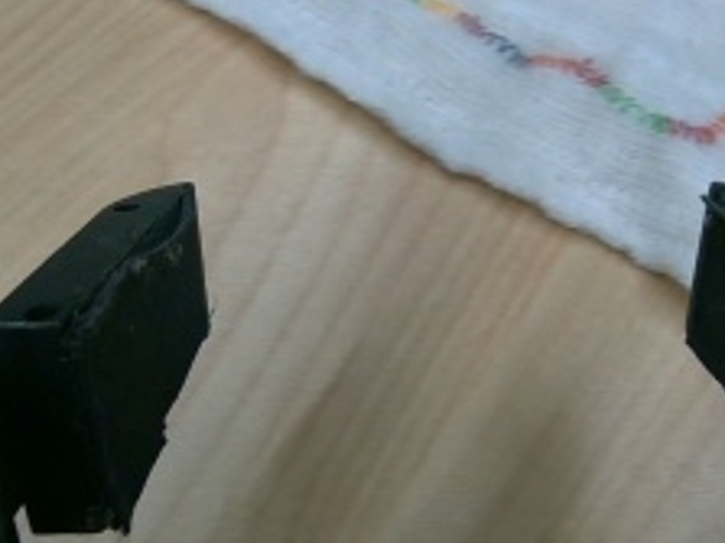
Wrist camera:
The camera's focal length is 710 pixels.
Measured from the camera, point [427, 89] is 157 mm away.
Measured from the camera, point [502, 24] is 164 mm away.
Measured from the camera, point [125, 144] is 154 mm away.
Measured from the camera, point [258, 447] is 127 mm away.
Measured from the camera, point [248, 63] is 162 mm away.
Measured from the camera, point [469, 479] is 123 mm away.
